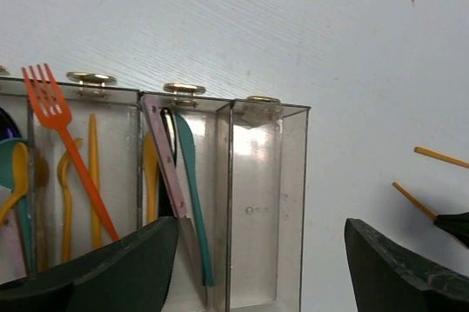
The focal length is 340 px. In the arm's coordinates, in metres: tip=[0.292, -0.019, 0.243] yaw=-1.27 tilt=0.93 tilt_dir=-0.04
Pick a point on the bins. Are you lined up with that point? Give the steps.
Bins: at (265, 228)
Spot straight below the gripper: (184, 200)
Offset right in the picture ~ 0.099 m
Offset up in the picture ~ -0.038 m
Picture right, in the arm's axes = (cos(yaw), sin(yaw)) = (cos(-1.27), sin(-1.27)) = (0.296, -0.955)
Picture up, in the arm's axes = (-sin(yaw), cos(yaw)) = (0.955, 0.296)
Move = offset right * picture right + offset up * picture up = 0.099 * (0.296, -0.955) + (-0.038) * (0.955, 0.296) = (-0.007, -0.106) m
Goal = tip + move = (0.292, -0.019) + (-0.007, -0.106) = (0.285, -0.125) m
Length of the move = sqrt((-0.007)**2 + (-0.106)**2) = 0.106 m
Lined up (within 0.02 m)? 0.106 >= 0.02, so no
